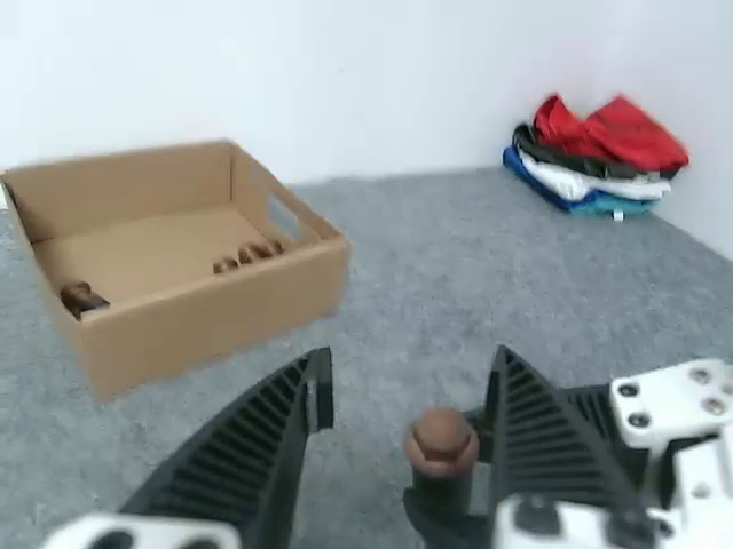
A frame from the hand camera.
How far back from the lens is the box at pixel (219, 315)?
The box at pixel (219, 315) sits 34.0 cm from the camera.
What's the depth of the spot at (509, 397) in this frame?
Seen from the camera, the spot at (509, 397) lies at a depth of 10.4 cm.
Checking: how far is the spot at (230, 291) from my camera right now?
The depth of the spot at (230, 291) is 33.3 cm.
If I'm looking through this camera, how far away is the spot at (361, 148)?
The estimated depth of the spot at (361, 148) from the camera is 60.2 cm.
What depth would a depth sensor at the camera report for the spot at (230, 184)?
The depth of the spot at (230, 184) is 50.1 cm.
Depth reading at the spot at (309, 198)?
The estimated depth of the spot at (309, 198) from the camera is 56.8 cm.
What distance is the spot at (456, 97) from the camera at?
The spot at (456, 97) sits 62.7 cm from the camera.
